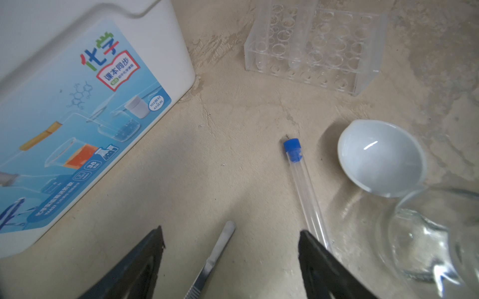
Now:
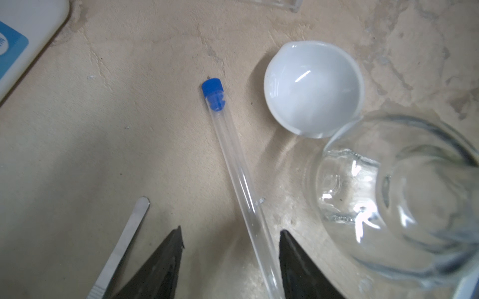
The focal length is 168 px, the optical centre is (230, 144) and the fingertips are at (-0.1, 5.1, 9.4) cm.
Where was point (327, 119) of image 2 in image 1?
[393, 183]
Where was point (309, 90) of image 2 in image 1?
[374, 157]
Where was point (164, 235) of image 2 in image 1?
[245, 256]
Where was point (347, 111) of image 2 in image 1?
[411, 179]
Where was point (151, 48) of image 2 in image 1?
[244, 110]
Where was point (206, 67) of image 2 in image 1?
[285, 128]
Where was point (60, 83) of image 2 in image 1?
[180, 128]
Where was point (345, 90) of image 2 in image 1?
[409, 163]
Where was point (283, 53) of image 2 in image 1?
[353, 127]
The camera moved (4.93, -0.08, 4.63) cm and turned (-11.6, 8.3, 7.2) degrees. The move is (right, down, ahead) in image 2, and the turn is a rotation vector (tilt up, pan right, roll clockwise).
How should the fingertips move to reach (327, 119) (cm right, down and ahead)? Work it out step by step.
Same point in image 1: (393, 183)
Lens distortion: small
With the camera's turn undone = (393, 183) rotated by (11.6, -8.3, -7.2) degrees = (351, 129)
Disparity in x = 351 − 327 = 24 px
Pixels from centre = 351 − 230 = 121 px
Depth = (focal length × move right − pixels from centre × move ahead) / disparity = (168 × 4.93 − 121 × 4.63) / 24 = (828.24 − 560.23) / 24 = 268.01 / 24 = 11.2 cm
Right of the camera ≈ 6.5 cm
Down from the camera ≈ -1.5 cm
Offset = (right, down, depth) − fingertips = (6.5, -1.5, 11.2) − (-0.1, 5.1, 9.4) = (6.6, -6.6, 1.8) cm
Would closing now pinch that exact spot? no
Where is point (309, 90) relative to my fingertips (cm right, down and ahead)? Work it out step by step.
Same point in image 1: (374, 157)
Lens distortion: small
With the camera's turn undone = (374, 157) rotated by (11.6, -8.3, -7.2) degrees = (336, 108)
Disparity in x = 336 − 309 = 27 px
Pixels from centre = 336 − 230 = 106 px
Depth = (focal length × move right − pixels from centre × move ahead) / disparity = (168 × 4.93 − 106 × 4.63) / 27 = (828.24 − 490.78) / 27 = 337.46 / 27 = 12.5 cm
Right of the camera ≈ 5.9 cm
Down from the camera ≈ -3.8 cm
Offset = (right, down, depth) − fingertips = (5.9, -3.8, 12.5) − (-0.1, 5.1, 9.4) = (6.0, -8.9, 3.1) cm
Would closing now pinch that exact spot? no
